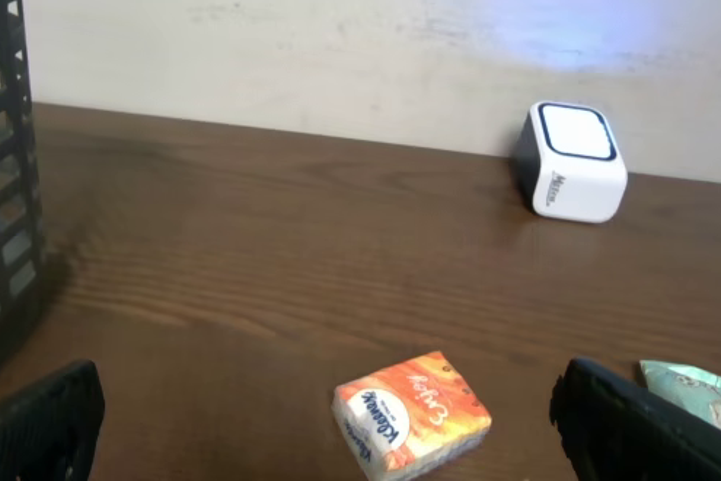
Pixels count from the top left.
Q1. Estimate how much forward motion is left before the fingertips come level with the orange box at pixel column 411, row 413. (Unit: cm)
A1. About 10 cm

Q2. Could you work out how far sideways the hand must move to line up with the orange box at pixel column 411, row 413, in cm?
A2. 4 cm right

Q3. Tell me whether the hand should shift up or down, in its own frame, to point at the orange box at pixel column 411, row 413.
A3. Down

